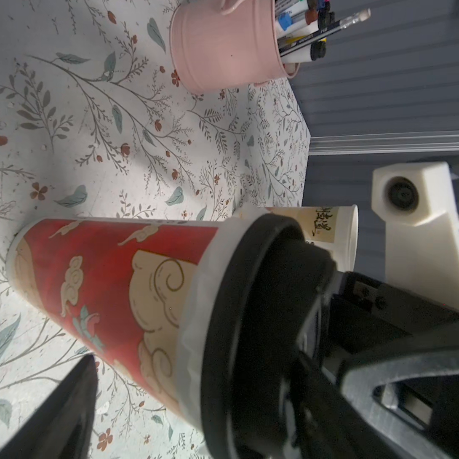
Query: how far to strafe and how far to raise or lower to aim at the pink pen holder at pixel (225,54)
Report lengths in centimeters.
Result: right by 3.6 cm and up by 8.7 cm
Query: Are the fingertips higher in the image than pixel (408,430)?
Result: yes
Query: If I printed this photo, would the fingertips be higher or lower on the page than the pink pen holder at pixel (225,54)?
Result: lower
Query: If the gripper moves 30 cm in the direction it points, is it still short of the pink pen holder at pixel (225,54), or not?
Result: no
